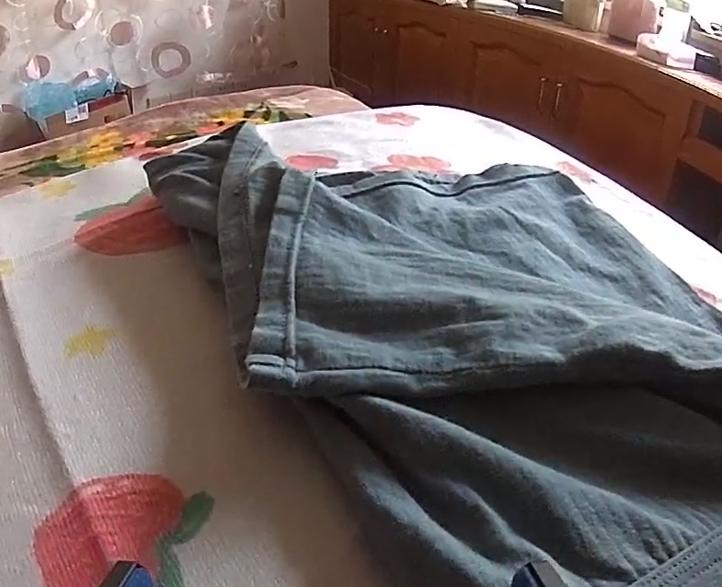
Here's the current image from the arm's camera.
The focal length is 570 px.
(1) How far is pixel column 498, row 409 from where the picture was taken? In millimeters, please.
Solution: Maybe 169 mm.
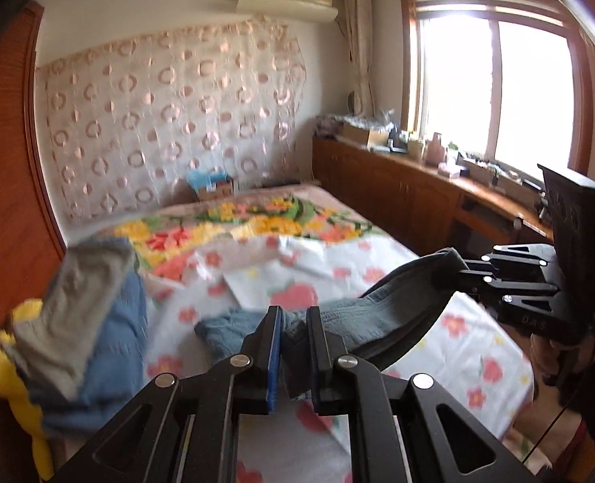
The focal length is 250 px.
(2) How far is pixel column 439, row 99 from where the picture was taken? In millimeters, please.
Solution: Maybe 1486 mm.
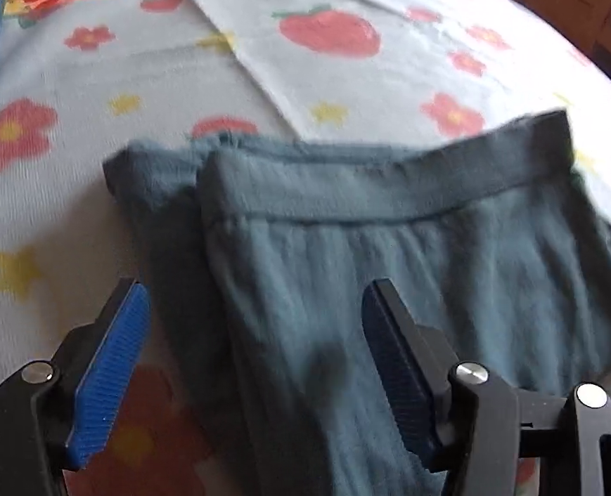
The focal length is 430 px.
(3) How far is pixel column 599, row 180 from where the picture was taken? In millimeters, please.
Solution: Maybe 238 mm.
